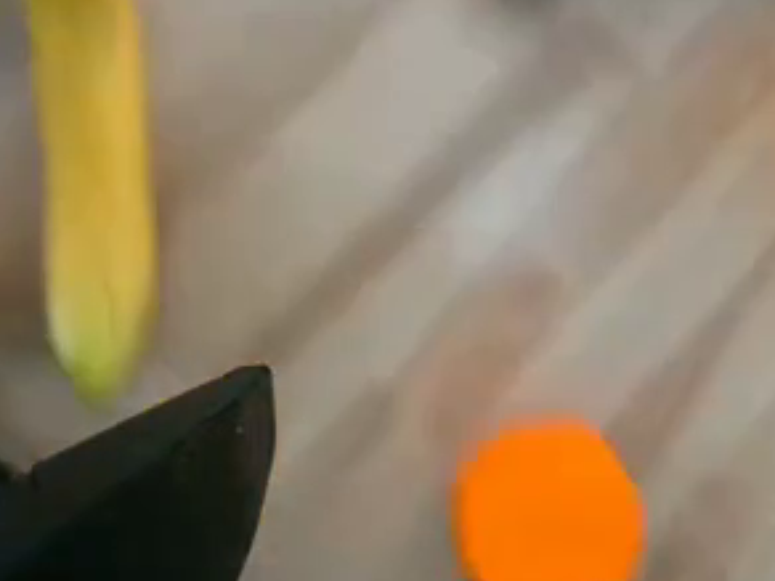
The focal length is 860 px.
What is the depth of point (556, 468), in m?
0.31
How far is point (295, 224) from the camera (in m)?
0.33
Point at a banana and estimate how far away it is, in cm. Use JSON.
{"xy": [83, 22], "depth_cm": 28.6}
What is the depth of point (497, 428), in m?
0.35
